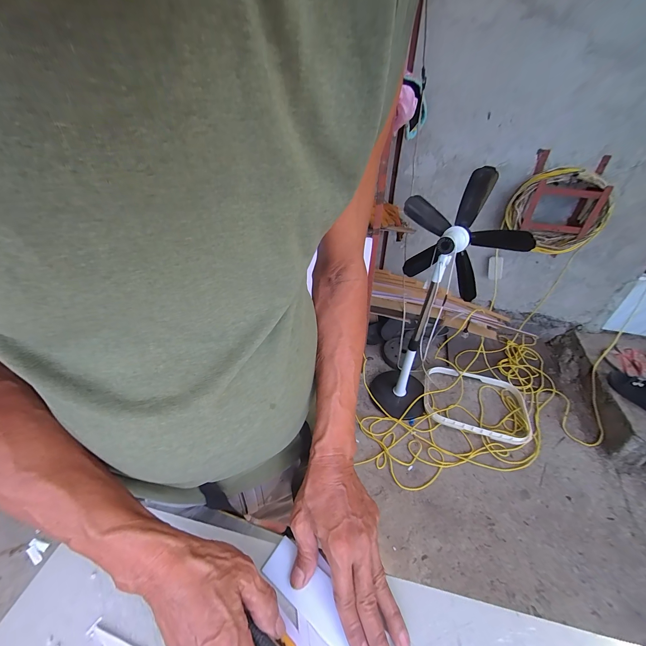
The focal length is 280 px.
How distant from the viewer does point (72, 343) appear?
21.0 centimetres

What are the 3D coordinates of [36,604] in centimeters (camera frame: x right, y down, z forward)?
(-29.7, 29.2, 29.0)

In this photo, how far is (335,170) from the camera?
0.20 meters

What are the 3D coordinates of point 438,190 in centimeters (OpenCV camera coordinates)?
(50.9, -58.5, 123.5)

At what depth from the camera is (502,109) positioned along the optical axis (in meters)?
1.04

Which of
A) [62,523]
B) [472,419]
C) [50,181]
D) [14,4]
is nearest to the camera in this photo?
[14,4]

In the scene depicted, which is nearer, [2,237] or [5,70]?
[5,70]

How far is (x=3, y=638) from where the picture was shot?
272 millimetres

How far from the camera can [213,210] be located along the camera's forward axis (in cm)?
16.8

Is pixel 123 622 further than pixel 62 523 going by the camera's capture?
Yes

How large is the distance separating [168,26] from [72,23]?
3.3cm

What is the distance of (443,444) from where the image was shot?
1190mm

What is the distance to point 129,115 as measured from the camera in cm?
12.5

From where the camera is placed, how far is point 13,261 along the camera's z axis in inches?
5.71

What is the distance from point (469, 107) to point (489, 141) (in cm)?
16.1

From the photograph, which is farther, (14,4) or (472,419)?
(472,419)

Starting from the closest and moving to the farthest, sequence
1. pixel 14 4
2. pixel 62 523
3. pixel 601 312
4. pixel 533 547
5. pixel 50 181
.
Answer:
pixel 14 4 < pixel 50 181 < pixel 62 523 < pixel 533 547 < pixel 601 312

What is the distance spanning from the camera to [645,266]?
3.822ft

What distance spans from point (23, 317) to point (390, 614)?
1.275 ft

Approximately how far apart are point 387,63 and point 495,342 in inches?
67.33

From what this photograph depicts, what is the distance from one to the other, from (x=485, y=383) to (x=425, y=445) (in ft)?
1.65

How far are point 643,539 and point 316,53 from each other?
1.62 metres

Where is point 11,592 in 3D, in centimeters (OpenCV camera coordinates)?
(-33.3, 28.8, 29.9)
